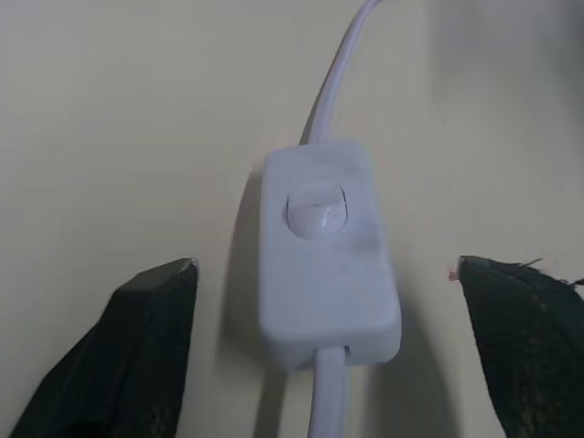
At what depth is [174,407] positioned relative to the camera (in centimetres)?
8.7

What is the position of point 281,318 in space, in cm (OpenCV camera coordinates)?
(-0.2, 1.8, 8.6)

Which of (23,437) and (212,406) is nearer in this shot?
(23,437)

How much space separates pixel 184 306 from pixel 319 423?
1.44 inches

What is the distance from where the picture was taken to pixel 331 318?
8.6 cm

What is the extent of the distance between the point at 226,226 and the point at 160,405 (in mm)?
58

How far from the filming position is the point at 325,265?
3.65 inches

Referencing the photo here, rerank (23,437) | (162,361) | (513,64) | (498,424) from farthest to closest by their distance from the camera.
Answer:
(513,64)
(498,424)
(162,361)
(23,437)

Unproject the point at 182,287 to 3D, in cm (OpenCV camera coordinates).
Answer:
(-2.2, 1.4, 9.7)

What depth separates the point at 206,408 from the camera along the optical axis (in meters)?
0.098

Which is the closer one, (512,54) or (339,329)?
(339,329)

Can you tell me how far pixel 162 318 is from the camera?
0.082 m

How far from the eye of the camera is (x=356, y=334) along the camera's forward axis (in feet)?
0.276

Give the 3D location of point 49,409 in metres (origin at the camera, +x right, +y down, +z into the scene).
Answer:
(-0.032, 0.025, 0.061)

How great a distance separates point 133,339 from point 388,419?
0.204ft

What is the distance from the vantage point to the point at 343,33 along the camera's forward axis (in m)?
0.187

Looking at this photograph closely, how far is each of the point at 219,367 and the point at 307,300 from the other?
30 millimetres

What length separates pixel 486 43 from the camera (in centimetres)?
20.7

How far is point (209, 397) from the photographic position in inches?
3.91

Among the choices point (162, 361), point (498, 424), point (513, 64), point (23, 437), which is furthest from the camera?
point (513, 64)

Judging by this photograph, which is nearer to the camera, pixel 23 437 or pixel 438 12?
pixel 23 437
